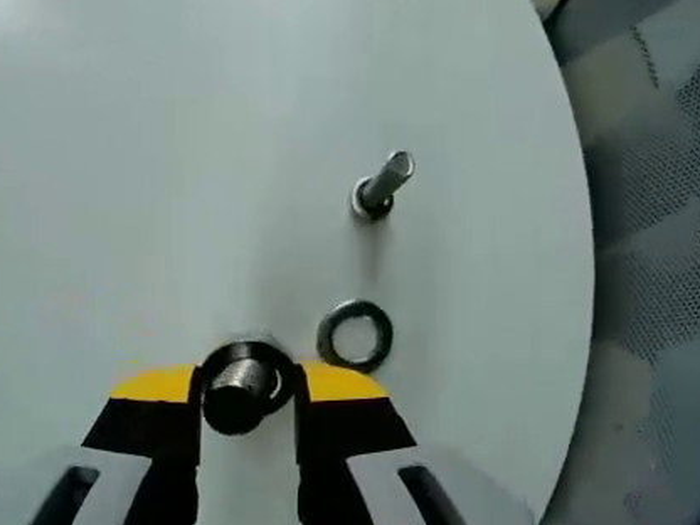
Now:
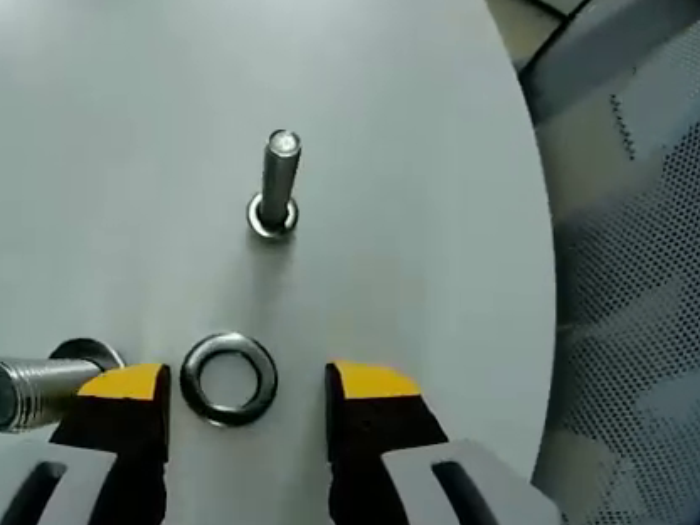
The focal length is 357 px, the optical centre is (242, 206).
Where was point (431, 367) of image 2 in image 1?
[502, 298]
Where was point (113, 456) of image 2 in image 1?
on the gripper
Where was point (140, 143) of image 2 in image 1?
[228, 147]
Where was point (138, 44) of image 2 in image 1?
[189, 44]
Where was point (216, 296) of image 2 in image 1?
[333, 273]
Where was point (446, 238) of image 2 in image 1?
[502, 188]
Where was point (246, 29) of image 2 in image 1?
[291, 12]
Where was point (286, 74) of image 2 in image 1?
[344, 55]
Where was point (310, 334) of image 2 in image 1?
[411, 288]
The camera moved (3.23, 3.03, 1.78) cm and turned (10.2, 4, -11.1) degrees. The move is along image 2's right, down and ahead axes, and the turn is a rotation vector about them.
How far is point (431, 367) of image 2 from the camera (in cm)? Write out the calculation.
Match in image 1: (502, 298)
Lens distortion: too large to triangulate
Depth ≈ 12.3 cm
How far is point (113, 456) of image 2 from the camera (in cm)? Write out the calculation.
Match in image 1: it moves with the camera, so can't triangulate
Depth ≈ 5.9 cm
